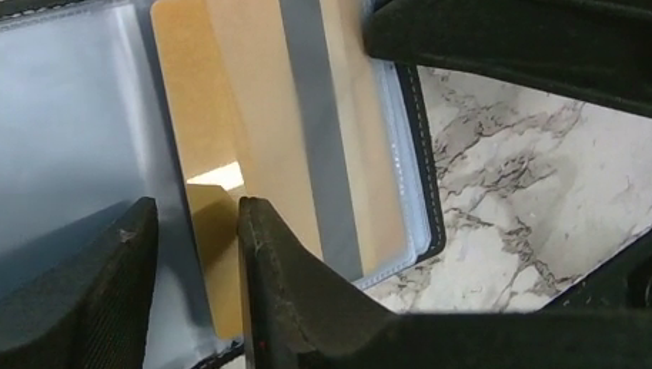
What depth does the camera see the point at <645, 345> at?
Maybe 37 millimeters.

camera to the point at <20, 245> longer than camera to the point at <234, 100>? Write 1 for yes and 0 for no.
0

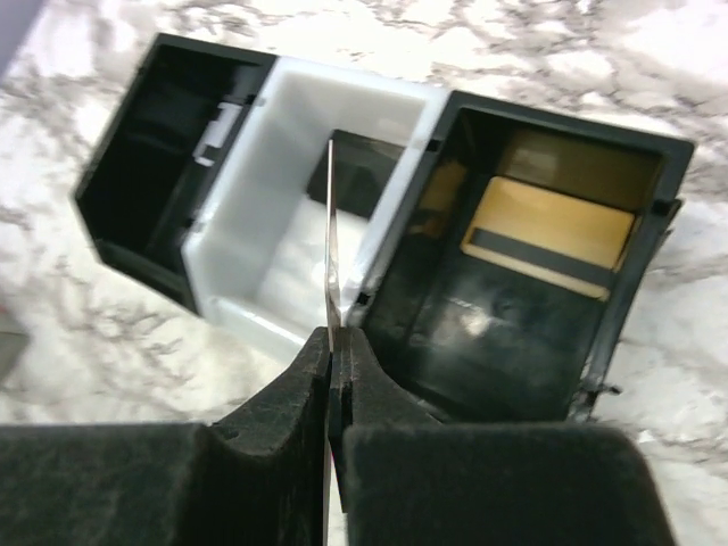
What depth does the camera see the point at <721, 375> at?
Maybe 257 millimeters.

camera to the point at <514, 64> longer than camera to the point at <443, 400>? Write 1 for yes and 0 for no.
1

